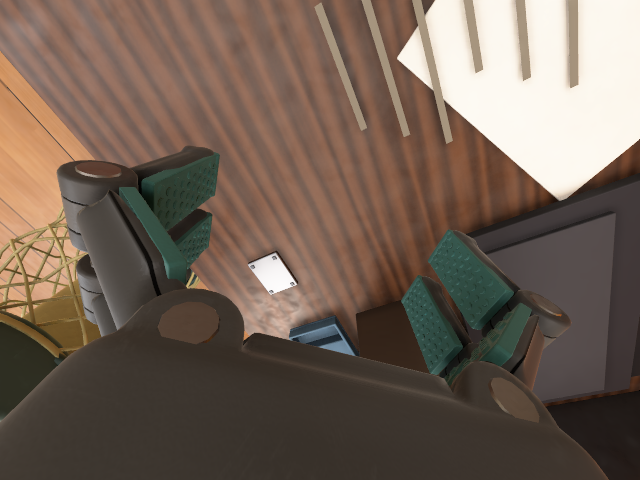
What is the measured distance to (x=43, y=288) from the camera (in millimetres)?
1545

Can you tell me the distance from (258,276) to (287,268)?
5.4 cm

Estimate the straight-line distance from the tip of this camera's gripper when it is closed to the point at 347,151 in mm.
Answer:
236

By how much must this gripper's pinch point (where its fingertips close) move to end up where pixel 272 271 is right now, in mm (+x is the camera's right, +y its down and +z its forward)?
(-83, 55, 296)

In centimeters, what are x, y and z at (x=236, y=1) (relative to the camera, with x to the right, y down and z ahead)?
(-8.8, -25.1, 26.4)

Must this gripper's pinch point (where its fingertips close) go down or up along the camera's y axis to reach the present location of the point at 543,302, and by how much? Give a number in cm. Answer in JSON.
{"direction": "down", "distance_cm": 2.2}

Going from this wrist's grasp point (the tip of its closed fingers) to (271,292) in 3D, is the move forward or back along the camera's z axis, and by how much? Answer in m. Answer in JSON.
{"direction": "forward", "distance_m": 0.314}

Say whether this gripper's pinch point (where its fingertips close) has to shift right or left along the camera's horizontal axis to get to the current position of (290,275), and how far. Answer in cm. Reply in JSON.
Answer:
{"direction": "left", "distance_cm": 5.2}

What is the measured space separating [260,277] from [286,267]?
0.051 meters

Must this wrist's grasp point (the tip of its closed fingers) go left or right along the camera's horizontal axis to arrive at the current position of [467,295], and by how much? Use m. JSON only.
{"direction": "right", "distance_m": 0.057}

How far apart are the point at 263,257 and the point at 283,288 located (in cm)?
7.0

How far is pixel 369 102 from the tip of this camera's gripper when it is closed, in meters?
0.247

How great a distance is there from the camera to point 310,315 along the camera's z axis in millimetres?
481

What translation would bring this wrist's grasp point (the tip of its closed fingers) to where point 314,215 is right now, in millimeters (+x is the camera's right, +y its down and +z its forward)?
(-10, -36, 250)

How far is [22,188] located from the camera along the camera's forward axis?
4.017 ft

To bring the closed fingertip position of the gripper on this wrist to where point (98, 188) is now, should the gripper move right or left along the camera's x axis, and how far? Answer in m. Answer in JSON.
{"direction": "left", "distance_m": 0.055}

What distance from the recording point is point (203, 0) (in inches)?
10.44

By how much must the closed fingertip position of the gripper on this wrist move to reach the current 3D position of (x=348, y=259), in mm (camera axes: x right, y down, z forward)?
(45, 34, 285)

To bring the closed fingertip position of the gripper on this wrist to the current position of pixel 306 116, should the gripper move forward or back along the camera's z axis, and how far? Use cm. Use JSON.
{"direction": "forward", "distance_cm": 18.5}

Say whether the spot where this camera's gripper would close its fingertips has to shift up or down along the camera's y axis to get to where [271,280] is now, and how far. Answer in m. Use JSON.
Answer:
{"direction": "down", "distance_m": 0.071}
